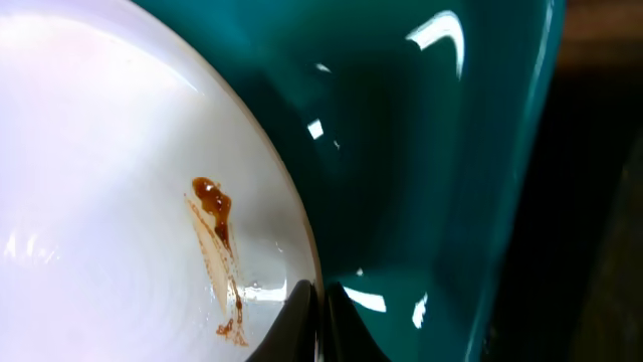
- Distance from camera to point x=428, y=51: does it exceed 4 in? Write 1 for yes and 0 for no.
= 0
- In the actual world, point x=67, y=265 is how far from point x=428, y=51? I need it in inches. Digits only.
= 5.3
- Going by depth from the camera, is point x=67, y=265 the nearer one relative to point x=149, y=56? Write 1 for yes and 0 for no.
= 0
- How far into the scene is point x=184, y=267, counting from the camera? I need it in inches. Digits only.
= 4.2
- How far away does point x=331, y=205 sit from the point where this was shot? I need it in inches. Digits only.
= 3.9
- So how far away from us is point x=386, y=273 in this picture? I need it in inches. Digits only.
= 4.0
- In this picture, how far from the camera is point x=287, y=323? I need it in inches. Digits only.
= 2.7
